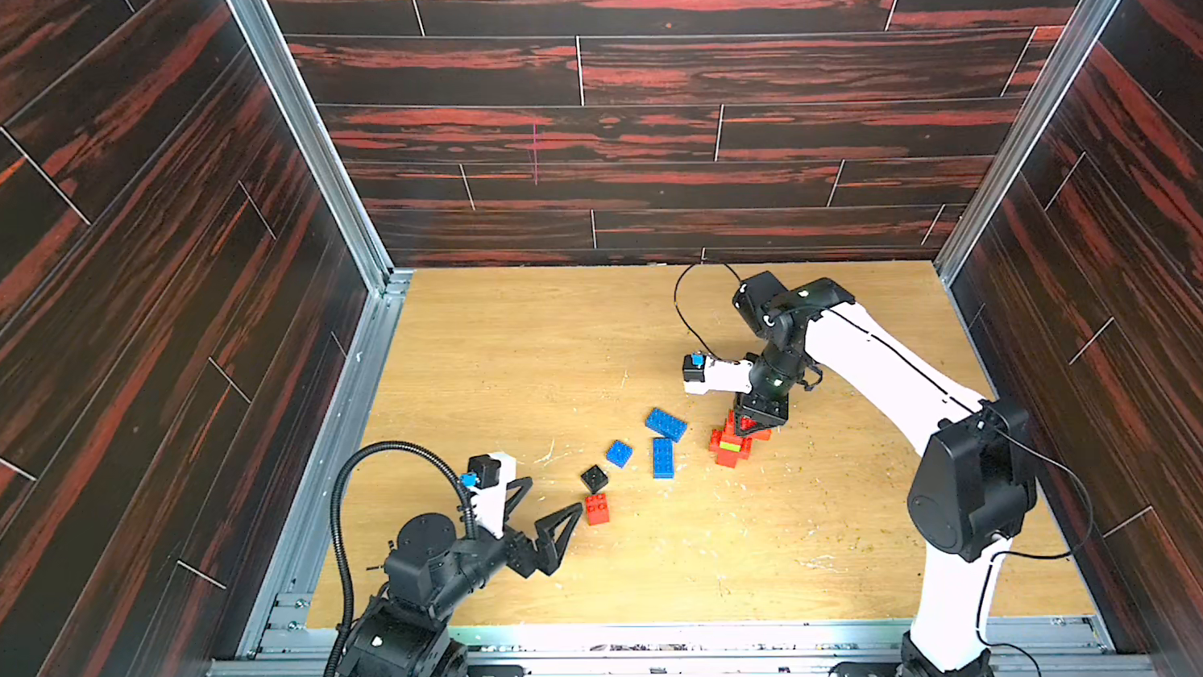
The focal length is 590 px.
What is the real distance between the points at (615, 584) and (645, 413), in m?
0.283
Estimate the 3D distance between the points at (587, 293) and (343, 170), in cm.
49.8
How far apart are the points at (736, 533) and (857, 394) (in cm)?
37.8
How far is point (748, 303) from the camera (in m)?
0.755
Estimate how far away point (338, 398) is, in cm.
109.8
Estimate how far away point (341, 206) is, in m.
1.091
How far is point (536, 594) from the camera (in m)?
0.840
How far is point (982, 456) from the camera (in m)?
0.556
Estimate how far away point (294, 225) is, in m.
0.971
